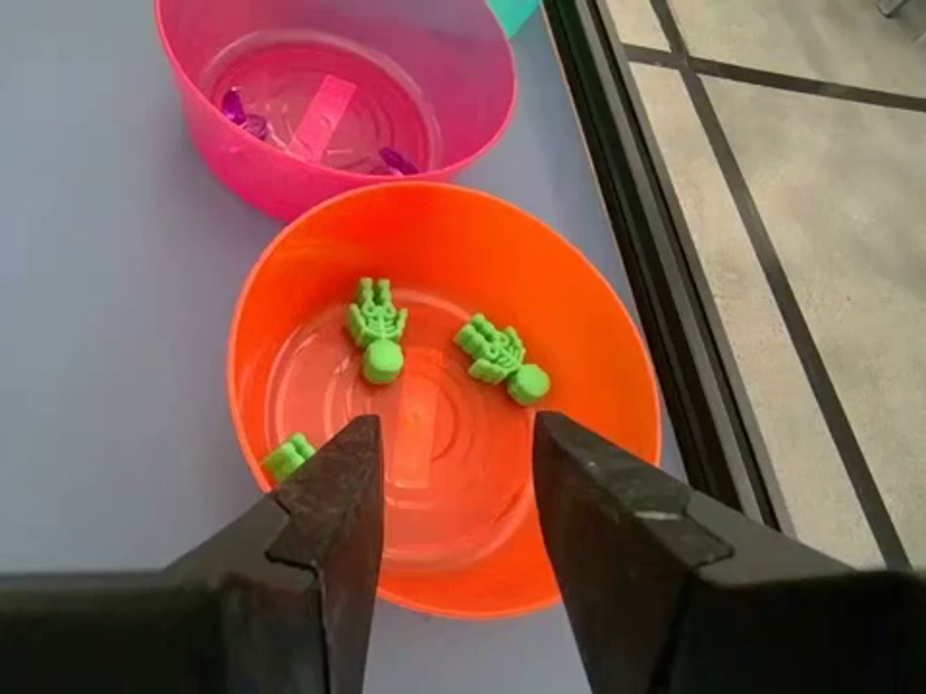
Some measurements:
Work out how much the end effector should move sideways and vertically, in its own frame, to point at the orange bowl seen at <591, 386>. Right: 50 millimeters, down: 25 millimeters
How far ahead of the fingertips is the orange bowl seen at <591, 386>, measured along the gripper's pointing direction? Roughly 82 millimeters
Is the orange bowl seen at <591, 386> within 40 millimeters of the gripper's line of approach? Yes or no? No
